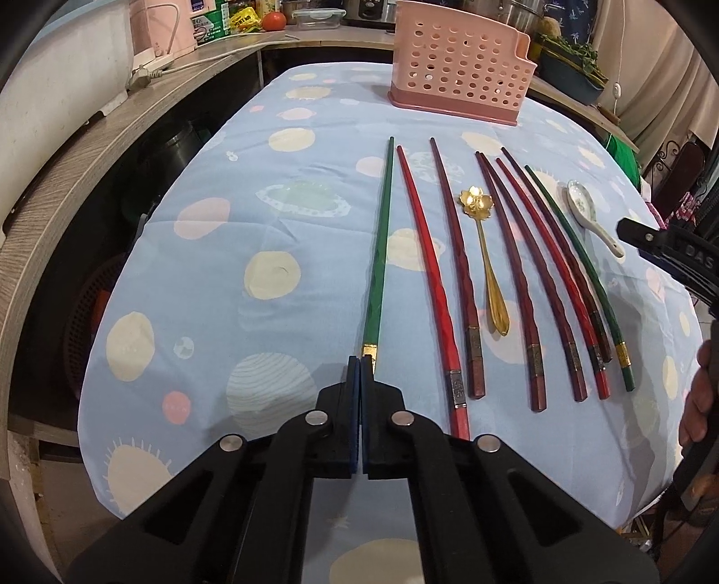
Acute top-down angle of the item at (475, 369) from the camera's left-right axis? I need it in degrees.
Roughly 89 degrees.

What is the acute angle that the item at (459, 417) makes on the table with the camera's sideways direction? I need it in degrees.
Roughly 83 degrees.

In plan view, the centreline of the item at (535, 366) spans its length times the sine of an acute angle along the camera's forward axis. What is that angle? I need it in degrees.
Roughly 85 degrees.

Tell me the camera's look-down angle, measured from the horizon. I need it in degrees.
Roughly 61 degrees.

